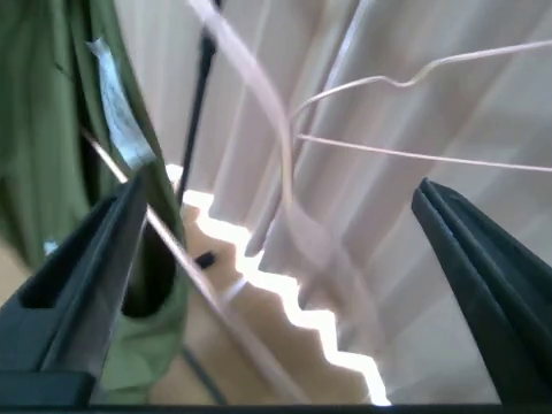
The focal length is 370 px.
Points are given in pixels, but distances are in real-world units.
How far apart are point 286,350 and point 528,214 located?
2.425ft

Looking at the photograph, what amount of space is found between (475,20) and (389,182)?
1.071ft

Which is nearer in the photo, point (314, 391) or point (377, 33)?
point (377, 33)

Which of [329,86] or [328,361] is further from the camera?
[328,361]

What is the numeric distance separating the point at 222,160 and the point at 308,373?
68.2 centimetres

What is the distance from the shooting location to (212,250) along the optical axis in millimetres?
1276

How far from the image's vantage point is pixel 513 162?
0.626 m

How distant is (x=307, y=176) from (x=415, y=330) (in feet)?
1.503

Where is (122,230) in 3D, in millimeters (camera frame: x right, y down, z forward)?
(-51, 8, 122)

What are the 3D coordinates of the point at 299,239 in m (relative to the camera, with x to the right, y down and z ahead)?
(0.068, 0.095, 1.081)

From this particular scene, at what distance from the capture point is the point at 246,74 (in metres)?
0.942

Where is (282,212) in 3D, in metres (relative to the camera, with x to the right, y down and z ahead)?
(0.018, 0.015, 1.074)

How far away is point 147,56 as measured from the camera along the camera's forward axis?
4.081 ft

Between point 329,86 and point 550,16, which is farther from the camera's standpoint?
point 329,86

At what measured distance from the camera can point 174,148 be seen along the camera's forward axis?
1.376 metres

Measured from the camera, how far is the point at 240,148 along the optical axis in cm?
107.5

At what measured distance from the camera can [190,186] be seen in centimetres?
137.9

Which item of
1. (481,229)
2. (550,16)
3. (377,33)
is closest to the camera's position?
(481,229)

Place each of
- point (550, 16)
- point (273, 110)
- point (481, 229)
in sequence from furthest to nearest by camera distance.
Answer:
1. point (273, 110)
2. point (550, 16)
3. point (481, 229)

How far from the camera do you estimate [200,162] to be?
126.3 centimetres

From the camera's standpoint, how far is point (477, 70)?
615 millimetres

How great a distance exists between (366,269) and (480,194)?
34.7cm

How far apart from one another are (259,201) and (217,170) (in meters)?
0.180
